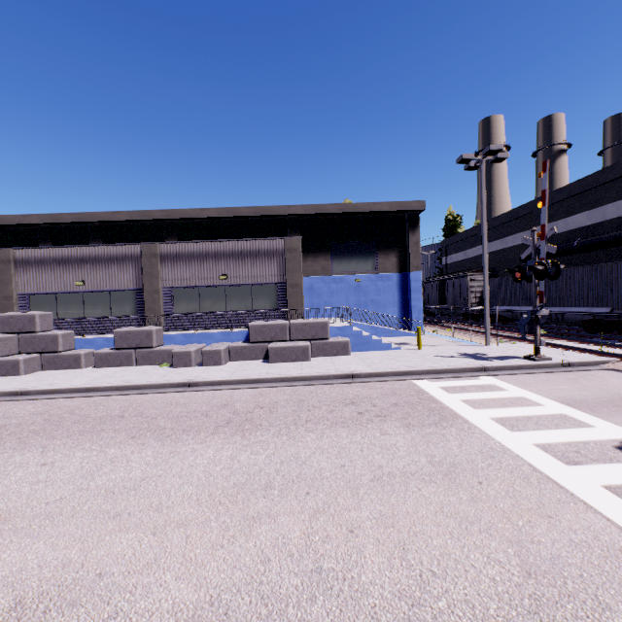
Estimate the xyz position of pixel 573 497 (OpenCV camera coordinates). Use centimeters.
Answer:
(376, 266, 445)

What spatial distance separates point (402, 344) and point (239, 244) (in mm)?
11404

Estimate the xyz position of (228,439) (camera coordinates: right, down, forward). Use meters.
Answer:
(-1.82, 2.85, 6.89)

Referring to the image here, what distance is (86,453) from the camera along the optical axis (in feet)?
21.4

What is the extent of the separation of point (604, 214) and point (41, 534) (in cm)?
3103

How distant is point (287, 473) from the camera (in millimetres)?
5395

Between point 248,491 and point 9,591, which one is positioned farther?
point 248,491

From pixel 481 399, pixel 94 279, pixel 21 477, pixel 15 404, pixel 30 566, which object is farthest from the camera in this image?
pixel 94 279

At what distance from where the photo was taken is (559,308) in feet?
64.6

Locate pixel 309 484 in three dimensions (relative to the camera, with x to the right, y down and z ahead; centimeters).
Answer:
(-2, 282, 505)

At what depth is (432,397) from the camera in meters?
9.22

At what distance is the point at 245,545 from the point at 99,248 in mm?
18797

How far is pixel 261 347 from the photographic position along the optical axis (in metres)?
15.2

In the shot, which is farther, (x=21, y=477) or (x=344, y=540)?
(x=21, y=477)

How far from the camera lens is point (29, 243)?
25438mm

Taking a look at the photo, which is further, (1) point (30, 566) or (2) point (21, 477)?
(2) point (21, 477)

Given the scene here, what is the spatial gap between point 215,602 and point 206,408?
6329mm

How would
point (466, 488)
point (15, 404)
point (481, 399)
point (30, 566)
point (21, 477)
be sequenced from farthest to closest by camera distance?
1. point (15, 404)
2. point (481, 399)
3. point (21, 477)
4. point (466, 488)
5. point (30, 566)

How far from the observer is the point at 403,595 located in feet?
10.1

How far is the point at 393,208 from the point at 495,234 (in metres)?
15.4

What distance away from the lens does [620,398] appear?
8352mm

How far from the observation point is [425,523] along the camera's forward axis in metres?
4.06

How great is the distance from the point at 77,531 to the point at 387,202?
25.9 metres
